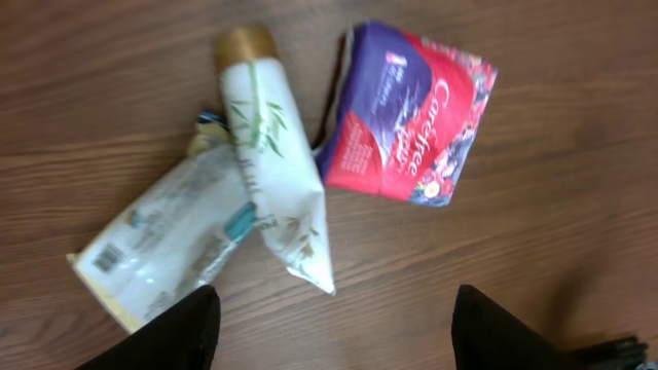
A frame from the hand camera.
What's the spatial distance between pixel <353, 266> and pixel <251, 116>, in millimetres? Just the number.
198
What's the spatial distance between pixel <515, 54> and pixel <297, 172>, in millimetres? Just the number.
242
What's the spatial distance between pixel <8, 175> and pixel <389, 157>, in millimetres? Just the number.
321
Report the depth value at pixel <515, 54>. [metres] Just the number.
0.321
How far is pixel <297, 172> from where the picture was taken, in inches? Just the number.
10.6
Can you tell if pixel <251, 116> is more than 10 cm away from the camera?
yes
